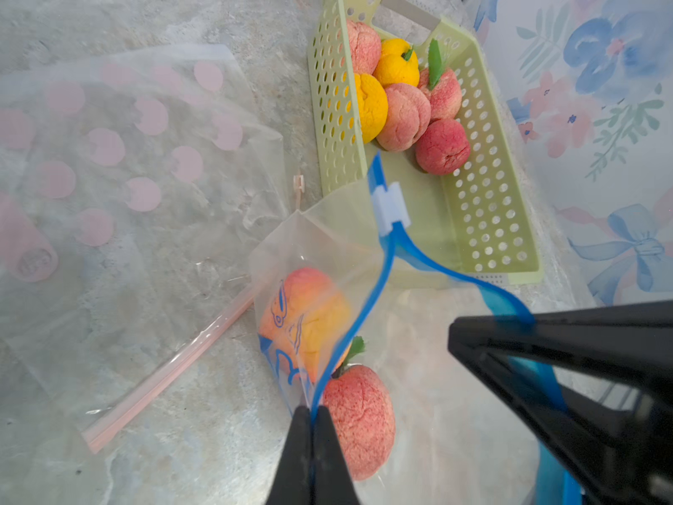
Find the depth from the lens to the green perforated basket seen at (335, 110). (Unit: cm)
26.3 cm
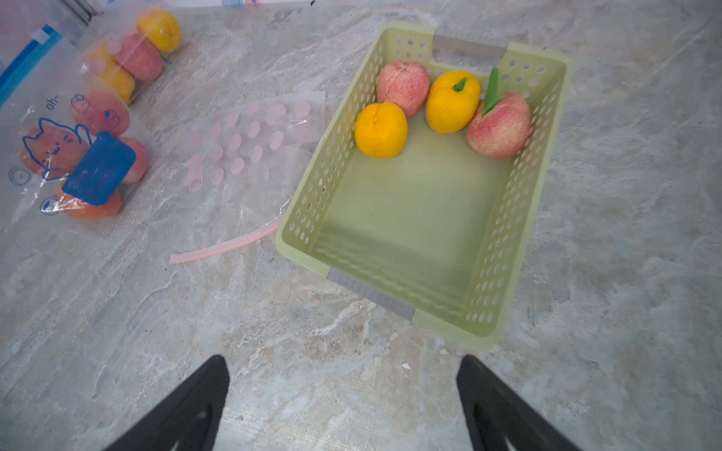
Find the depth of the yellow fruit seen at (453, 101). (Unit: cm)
31.0 cm
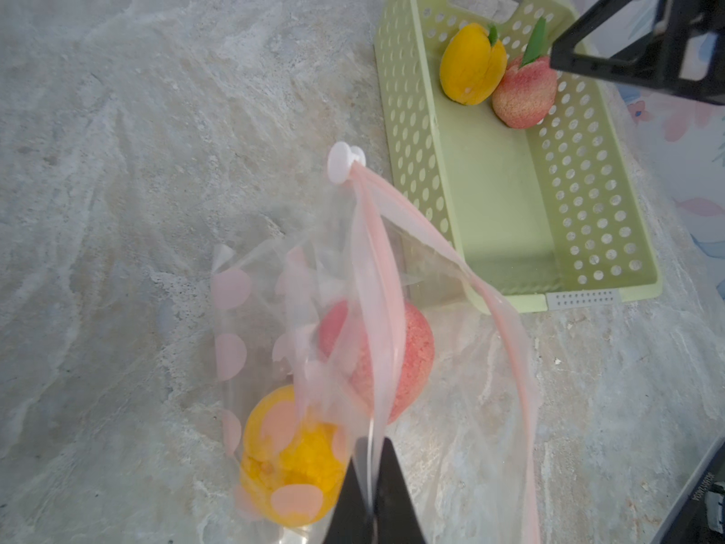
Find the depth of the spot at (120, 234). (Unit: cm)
20.0 cm
